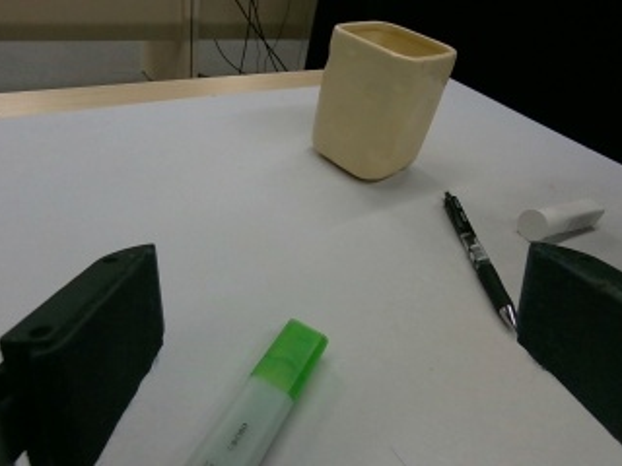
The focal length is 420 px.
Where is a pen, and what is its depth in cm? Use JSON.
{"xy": [486, 270], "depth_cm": 29.1}
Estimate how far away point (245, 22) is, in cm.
167.7
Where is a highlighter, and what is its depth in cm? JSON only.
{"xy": [236, 441], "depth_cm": 17.1}
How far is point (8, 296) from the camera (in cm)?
21.7
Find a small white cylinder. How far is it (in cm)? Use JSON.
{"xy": [566, 218], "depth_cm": 34.6}
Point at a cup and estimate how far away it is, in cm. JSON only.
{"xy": [387, 68], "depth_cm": 30.8}
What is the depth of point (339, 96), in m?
0.343
